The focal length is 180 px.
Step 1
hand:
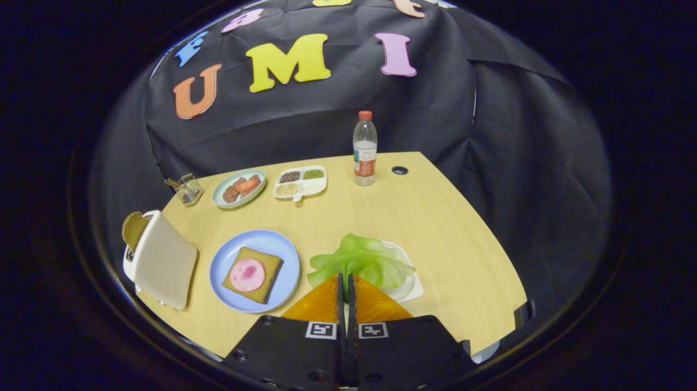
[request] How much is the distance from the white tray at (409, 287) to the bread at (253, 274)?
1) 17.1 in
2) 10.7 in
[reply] 2) 10.7 in
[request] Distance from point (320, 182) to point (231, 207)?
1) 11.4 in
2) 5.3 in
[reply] 1) 11.4 in
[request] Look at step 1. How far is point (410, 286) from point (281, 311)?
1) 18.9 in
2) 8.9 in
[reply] 2) 8.9 in
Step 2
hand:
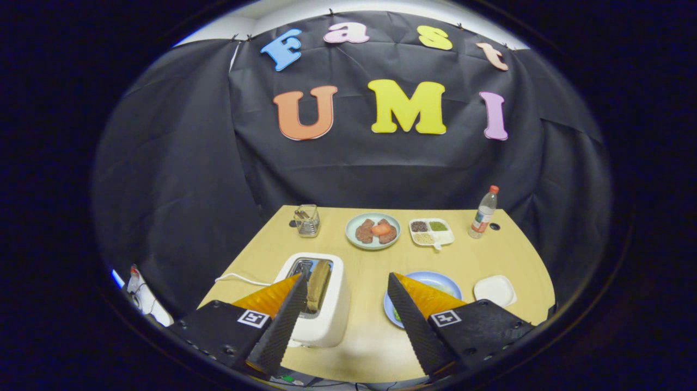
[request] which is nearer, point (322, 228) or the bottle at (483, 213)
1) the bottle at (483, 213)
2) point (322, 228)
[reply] 1) the bottle at (483, 213)
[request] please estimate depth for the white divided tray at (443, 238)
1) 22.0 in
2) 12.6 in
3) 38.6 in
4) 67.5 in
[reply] 1) 22.0 in
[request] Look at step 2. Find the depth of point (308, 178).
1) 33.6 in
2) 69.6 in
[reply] 1) 33.6 in
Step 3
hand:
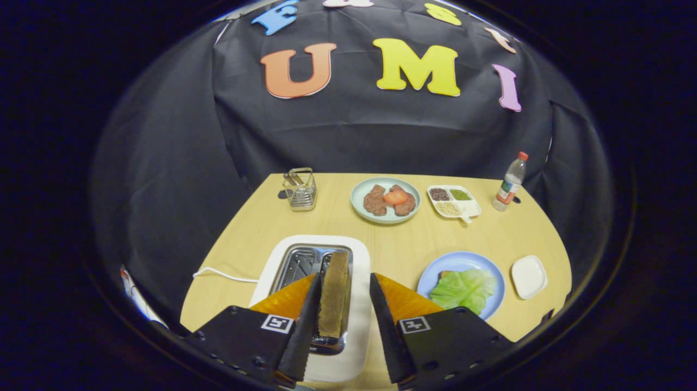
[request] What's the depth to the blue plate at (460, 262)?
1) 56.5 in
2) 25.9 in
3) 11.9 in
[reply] 3) 11.9 in
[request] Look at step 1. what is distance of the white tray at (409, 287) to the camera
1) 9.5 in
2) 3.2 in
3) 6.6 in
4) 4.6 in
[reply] 1) 9.5 in
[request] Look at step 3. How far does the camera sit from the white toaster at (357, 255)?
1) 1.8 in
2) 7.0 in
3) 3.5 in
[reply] 2) 7.0 in
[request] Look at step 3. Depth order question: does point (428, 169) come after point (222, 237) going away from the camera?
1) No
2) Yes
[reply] 2) Yes
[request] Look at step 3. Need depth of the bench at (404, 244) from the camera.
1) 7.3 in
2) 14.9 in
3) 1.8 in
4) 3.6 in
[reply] 2) 14.9 in
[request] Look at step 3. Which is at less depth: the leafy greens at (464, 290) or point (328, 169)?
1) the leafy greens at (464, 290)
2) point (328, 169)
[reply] 1) the leafy greens at (464, 290)
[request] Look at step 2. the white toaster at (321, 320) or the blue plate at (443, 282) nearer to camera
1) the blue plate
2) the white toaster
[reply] 2) the white toaster
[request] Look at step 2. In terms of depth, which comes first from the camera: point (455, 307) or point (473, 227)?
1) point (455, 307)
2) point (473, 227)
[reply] 1) point (455, 307)
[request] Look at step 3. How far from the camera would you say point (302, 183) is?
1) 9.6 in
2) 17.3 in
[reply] 2) 17.3 in
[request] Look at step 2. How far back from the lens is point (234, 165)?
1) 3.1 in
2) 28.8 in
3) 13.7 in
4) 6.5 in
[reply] 2) 28.8 in
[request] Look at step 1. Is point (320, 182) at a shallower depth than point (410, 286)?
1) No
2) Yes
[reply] 1) No
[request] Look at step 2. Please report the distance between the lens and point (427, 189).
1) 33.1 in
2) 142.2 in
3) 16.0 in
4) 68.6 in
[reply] 1) 33.1 in
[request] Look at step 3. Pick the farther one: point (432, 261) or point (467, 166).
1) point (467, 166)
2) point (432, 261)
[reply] 1) point (467, 166)
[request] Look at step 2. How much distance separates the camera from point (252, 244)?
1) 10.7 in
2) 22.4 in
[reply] 2) 22.4 in
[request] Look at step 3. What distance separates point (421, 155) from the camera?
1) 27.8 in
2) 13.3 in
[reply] 1) 27.8 in
